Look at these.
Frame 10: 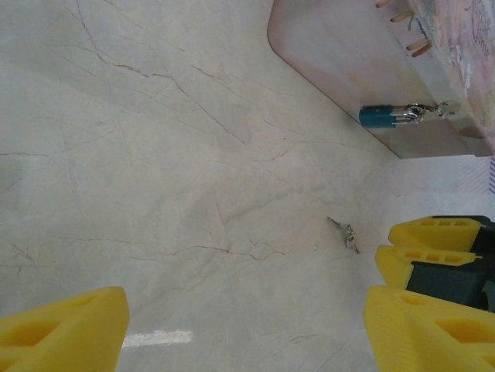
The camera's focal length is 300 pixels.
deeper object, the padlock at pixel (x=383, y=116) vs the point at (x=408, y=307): The padlock at pixel (x=383, y=116)
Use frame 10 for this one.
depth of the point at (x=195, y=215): 16.8 centimetres
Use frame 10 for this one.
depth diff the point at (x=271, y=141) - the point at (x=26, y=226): 8.9 centimetres
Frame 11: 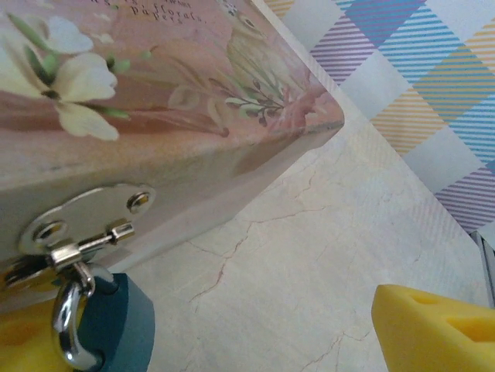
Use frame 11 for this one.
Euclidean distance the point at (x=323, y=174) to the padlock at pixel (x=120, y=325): 24.6 centimetres
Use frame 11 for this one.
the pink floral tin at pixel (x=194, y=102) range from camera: 7.1 centimetres
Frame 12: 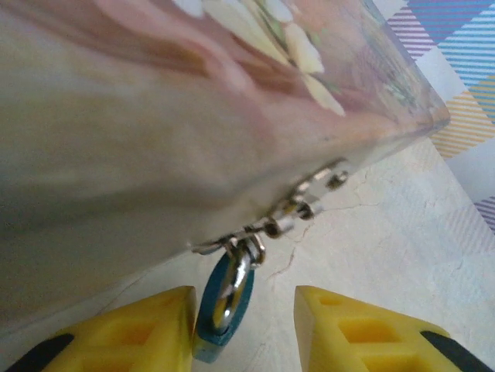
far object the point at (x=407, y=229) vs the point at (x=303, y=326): The point at (x=407, y=229)
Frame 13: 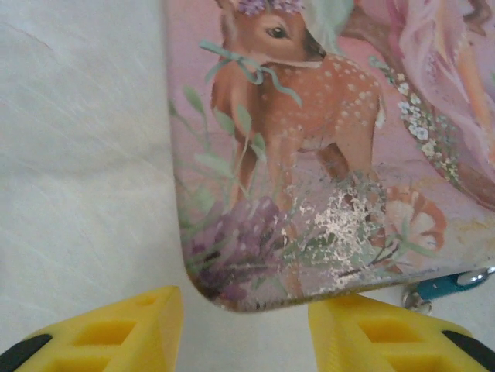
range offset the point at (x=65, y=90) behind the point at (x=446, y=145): 6.6 centimetres
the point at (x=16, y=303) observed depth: 12.6 centimetres
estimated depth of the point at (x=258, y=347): 14.4 centimetres
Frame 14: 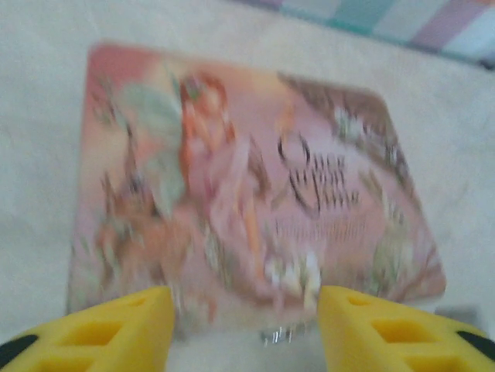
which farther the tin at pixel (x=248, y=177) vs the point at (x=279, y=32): The point at (x=279, y=32)
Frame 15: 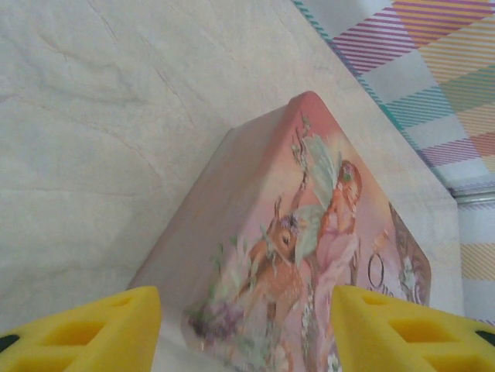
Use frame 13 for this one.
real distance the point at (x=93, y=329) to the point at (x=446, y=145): 10.2 centimetres
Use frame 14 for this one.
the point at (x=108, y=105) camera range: 17.5 centimetres
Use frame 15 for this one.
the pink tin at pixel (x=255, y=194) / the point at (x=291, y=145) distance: 4.4 centimetres
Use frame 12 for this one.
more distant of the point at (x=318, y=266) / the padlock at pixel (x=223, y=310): The point at (x=318, y=266)
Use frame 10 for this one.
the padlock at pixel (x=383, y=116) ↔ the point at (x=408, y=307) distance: 20.1 centimetres
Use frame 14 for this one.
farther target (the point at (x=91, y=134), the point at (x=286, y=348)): The point at (x=286, y=348)
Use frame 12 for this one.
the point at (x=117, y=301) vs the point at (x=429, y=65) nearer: The point at (x=117, y=301)
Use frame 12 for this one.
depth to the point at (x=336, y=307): 7.5 centimetres
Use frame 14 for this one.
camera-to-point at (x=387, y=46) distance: 48.7 centimetres
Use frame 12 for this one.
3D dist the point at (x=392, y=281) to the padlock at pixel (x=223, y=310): 17.9 centimetres
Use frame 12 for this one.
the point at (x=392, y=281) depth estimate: 20.8 centimetres
